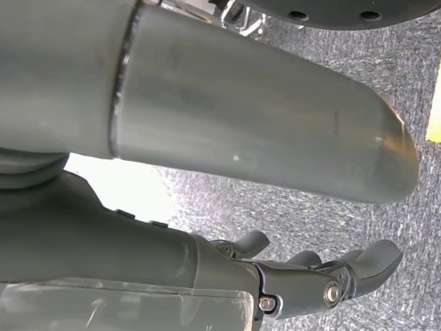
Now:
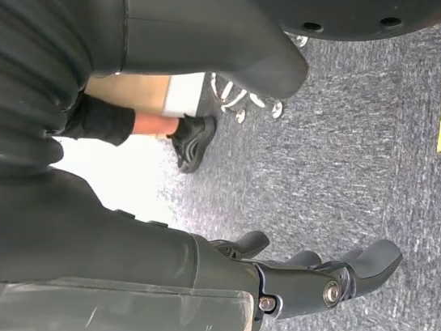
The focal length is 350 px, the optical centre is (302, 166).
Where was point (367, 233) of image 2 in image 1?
[354, 216]
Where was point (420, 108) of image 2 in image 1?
[412, 96]
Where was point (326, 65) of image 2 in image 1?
[324, 49]
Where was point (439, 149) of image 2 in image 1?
[428, 138]
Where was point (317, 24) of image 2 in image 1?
[303, 13]
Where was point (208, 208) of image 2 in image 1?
[200, 185]
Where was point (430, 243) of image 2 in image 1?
[412, 228]
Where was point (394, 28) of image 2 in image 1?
[373, 21]
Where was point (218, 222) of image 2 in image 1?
[209, 199]
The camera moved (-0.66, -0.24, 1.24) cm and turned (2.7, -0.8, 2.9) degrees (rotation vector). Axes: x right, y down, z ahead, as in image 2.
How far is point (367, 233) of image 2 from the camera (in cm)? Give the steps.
Match in image 1: (354, 216)
Lens distortion: small
Without the rotation = (354, 216) rotated by (-2.7, 0.8, -2.9) degrees = (362, 230)
Disparity in x = 362 - 367 = -5 px, too small to triangulate
Estimated depth ≈ 57.8 cm
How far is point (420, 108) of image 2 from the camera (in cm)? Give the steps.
Match in image 1: (412, 96)
Lens distortion: small
Without the rotation = (412, 96) rotated by (-2.7, 0.8, -2.9) degrees = (413, 107)
Disparity in x = 413 - 420 = -7 px, too small to triangulate
Estimated depth ≈ 53.4 cm
